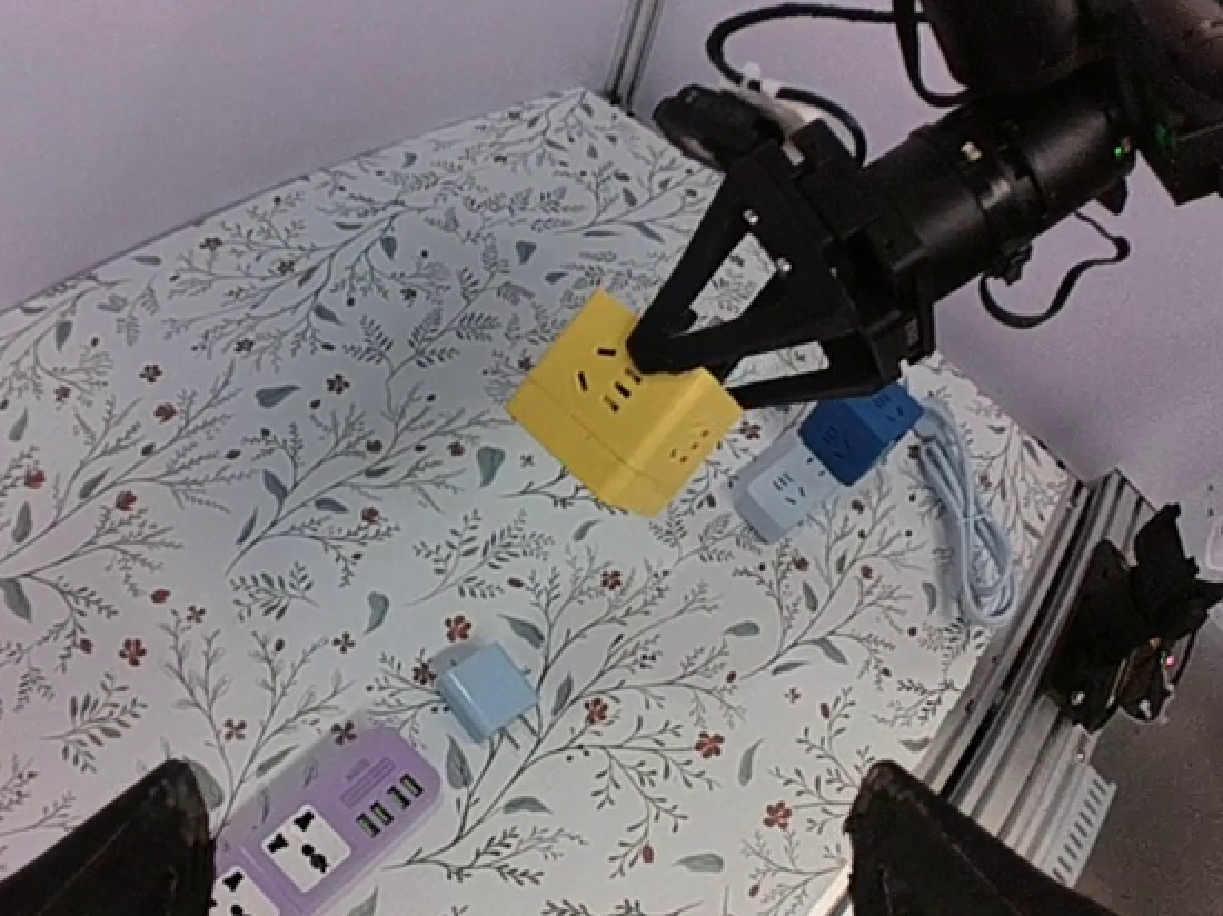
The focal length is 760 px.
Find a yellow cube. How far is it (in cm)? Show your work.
Pixel: (630, 430)
Edge pixels: (552, 350), (695, 469)
Size in the image = sqrt((695 - 552)^2 + (469 - 350)^2) = 186 px
Physical size ≈ 7.0 cm
Depth = focal length * physical size / size in the image = 760 * 7.0 / 186 = 28.6 cm
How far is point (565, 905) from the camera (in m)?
0.355
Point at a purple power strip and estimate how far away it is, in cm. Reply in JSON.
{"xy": [327, 830], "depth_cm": 33.4}
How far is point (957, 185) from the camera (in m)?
0.218
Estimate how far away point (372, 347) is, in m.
0.561
